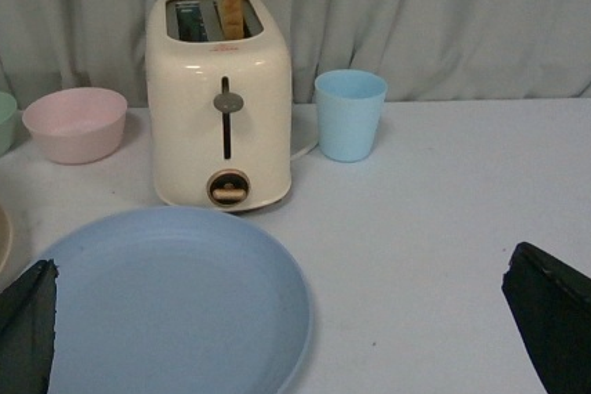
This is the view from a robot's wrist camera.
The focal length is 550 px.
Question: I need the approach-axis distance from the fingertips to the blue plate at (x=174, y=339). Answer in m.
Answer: About 0.204 meters

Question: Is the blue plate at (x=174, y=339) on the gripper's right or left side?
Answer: Left

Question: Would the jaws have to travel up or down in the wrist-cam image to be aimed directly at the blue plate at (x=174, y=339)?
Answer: Down

